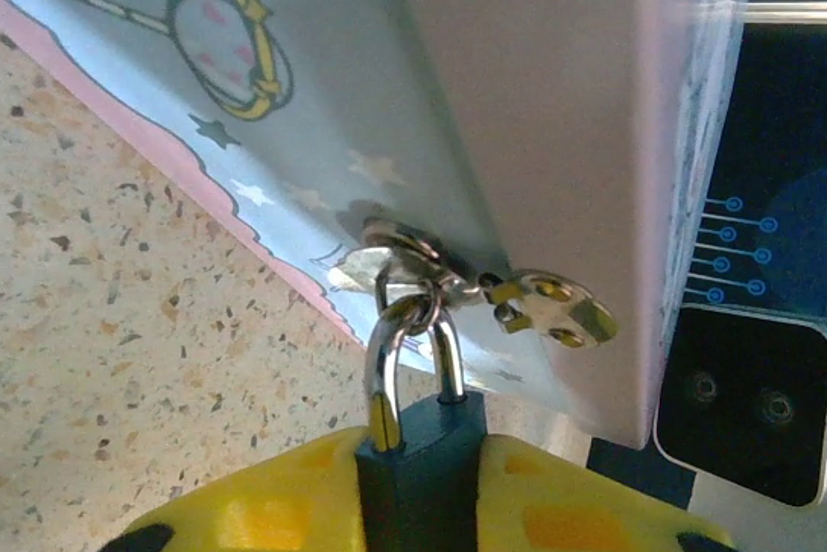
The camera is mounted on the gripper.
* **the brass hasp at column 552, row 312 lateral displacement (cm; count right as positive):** 1.8
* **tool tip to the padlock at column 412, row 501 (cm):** 1.5
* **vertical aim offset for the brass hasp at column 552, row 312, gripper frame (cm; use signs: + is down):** -2.7
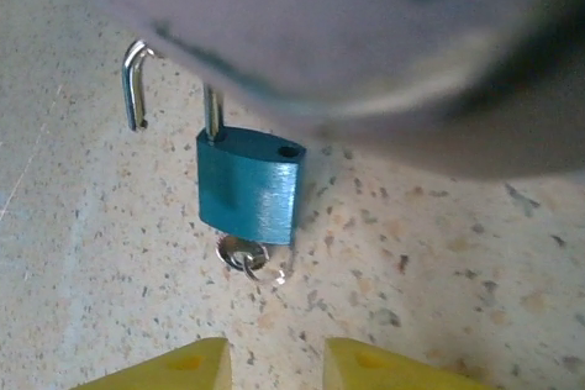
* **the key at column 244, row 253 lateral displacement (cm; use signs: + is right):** -0.8
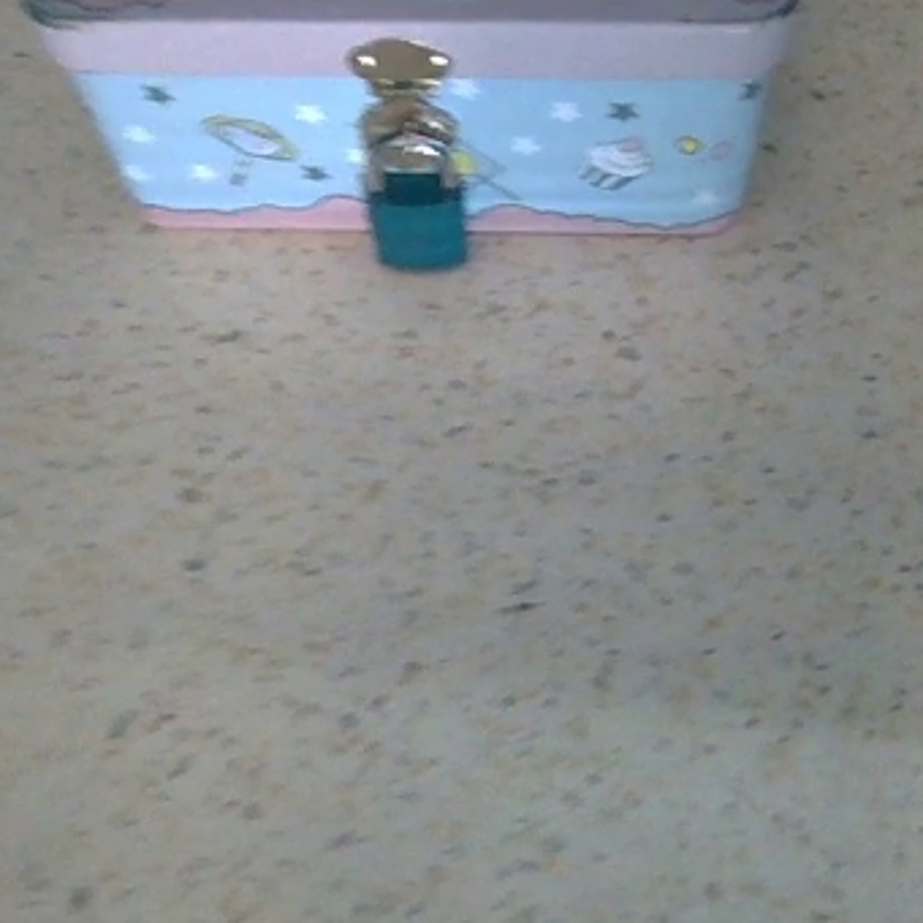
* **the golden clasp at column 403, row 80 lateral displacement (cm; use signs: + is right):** -2.3
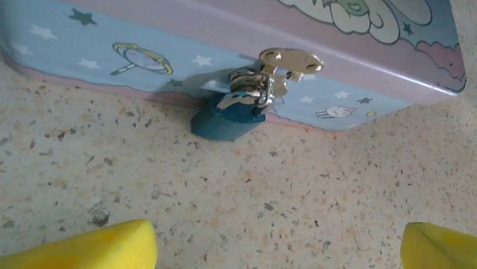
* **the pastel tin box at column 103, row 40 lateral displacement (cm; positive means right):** -5.3
